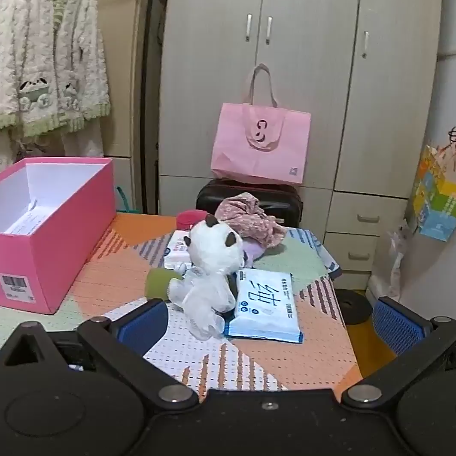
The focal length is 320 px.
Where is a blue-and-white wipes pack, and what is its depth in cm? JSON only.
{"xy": [266, 306], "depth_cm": 34.5}
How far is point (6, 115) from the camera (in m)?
0.651
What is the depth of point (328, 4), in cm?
84.2
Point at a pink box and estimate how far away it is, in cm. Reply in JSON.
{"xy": [20, 236], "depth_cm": 24.7}
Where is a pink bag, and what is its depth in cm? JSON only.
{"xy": [261, 143], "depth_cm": 101.6}
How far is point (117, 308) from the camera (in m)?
0.344
